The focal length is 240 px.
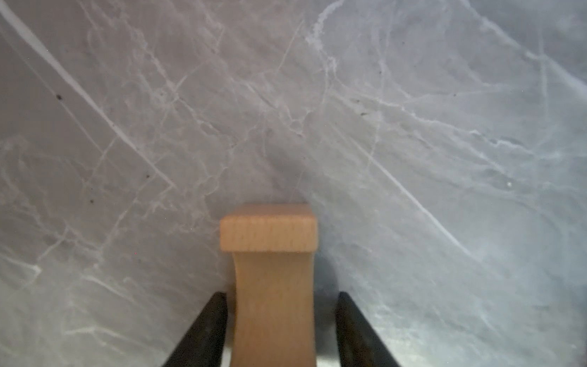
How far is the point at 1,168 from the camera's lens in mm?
98

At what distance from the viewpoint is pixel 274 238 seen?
0.072m

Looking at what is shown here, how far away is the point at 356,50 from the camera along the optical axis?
9.8 centimetres

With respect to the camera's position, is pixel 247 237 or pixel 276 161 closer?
pixel 247 237

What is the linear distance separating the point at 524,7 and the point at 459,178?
7.0 cm

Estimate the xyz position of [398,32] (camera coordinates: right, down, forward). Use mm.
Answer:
(43, -59, 98)

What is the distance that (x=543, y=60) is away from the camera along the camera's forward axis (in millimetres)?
100

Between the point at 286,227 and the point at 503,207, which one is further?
the point at 503,207

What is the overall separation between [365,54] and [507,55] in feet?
0.188

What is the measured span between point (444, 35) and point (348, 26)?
40 millimetres

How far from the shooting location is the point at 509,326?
4.10 inches

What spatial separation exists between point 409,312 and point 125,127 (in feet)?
0.461

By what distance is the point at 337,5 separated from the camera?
3.83 inches

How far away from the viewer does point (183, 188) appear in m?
0.100

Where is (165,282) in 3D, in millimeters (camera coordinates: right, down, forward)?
(-55, 40, 101)

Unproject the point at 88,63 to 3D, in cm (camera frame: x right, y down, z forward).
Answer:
(-9.0, -4.9, 9.7)

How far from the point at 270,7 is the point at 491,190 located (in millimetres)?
116

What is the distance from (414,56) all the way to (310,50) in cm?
4.3

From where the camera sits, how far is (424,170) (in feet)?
0.331

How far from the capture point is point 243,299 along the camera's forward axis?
0.261 ft

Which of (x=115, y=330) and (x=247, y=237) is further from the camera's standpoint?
(x=115, y=330)
